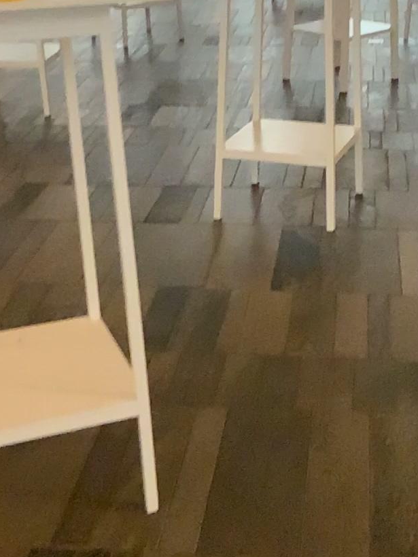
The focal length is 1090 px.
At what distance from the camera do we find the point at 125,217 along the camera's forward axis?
2.22 meters

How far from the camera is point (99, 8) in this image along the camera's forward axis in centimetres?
221

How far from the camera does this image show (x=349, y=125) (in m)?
4.01

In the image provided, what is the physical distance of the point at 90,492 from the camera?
8.51ft

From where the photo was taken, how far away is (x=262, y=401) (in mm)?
2979

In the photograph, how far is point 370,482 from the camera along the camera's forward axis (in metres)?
2.61

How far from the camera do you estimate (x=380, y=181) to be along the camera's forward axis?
459cm

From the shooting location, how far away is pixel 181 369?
10.3 feet

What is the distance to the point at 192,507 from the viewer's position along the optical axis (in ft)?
8.33
